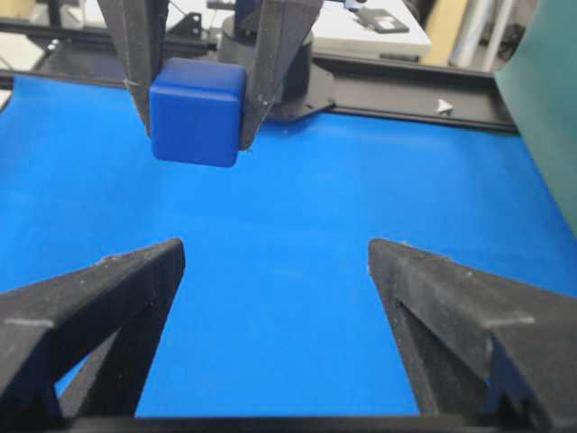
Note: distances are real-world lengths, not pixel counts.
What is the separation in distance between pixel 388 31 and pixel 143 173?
0.708m

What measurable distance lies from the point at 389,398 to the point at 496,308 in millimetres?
393

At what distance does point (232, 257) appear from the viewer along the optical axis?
1.831 feet

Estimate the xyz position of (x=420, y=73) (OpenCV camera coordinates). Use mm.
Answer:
(207, -229, 890)

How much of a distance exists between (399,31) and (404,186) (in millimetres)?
598

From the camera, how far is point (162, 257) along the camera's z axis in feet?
0.451

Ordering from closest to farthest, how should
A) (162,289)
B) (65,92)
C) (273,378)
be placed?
(162,289) → (273,378) → (65,92)

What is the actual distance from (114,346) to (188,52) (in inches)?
31.54

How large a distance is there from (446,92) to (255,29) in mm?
315

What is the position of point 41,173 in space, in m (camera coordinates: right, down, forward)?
(-0.248, -0.052, 0.600)

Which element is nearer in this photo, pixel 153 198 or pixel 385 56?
pixel 153 198

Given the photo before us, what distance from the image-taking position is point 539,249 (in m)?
0.621

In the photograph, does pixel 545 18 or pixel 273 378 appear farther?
pixel 545 18

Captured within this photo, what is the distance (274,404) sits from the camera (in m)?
0.443

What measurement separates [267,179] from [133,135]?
16.8 centimetres

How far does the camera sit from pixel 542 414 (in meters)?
0.077

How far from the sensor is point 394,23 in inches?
46.69

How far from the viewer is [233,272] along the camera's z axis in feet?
1.779

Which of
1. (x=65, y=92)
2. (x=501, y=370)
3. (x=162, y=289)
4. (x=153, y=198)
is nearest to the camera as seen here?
(x=501, y=370)

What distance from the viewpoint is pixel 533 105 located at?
784 millimetres

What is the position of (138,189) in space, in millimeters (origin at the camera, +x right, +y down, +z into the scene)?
(-152, -36, 611)

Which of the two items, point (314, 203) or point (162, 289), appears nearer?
point (162, 289)

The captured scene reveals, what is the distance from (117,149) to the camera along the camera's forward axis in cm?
66.0
